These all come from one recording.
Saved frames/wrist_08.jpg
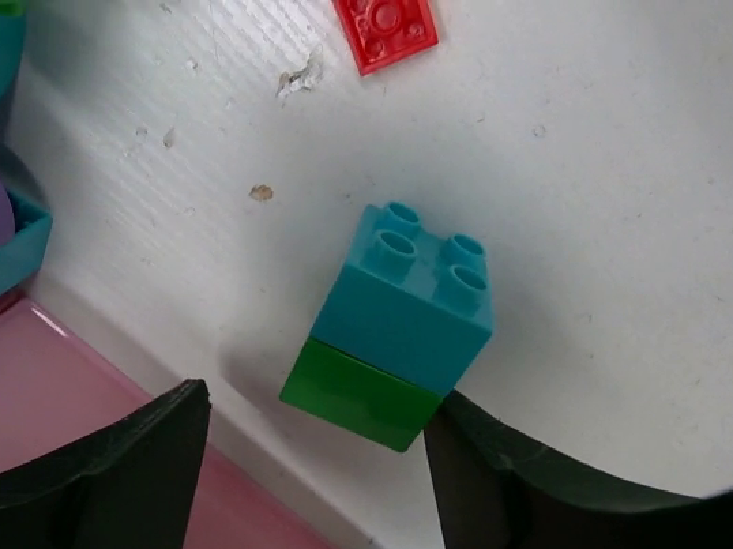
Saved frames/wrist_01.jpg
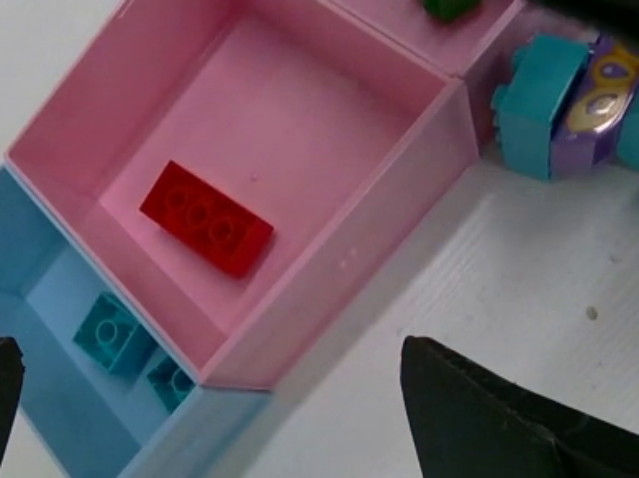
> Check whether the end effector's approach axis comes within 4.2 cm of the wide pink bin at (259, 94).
no
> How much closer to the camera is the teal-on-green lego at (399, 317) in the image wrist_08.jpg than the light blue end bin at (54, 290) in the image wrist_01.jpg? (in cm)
27.8
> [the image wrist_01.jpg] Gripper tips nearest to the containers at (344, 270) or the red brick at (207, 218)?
containers
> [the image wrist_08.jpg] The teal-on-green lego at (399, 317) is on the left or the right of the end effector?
right
